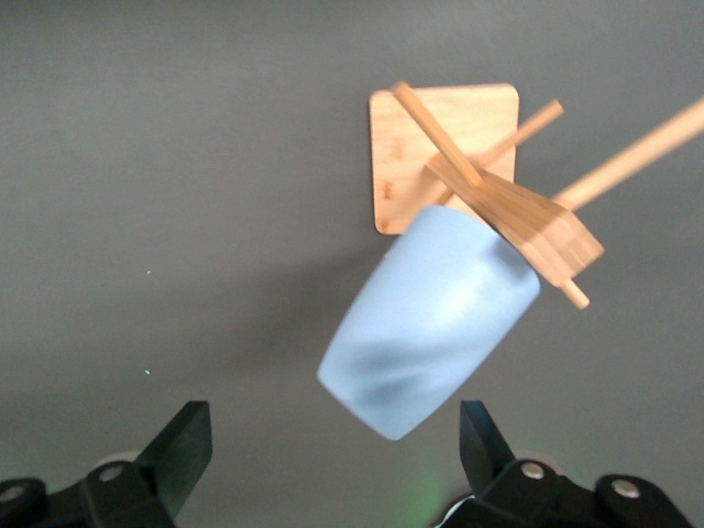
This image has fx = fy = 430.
**Can you tell me whether the rack at 440,144 or the cup at 429,330 is closer to the camera?**
The cup.

**Can you tell me whether the spot at pixel 529,473 or the spot at pixel 9,147 is closer to the camera?**
The spot at pixel 529,473.

**Can you tell me whether the spot at pixel 3,189 or the spot at pixel 348,19 is closer to the camera?**
The spot at pixel 348,19.

**Please report the distance between the lens and the spot at pixel 85,252. Answer in cm.**
About 54.5 cm.

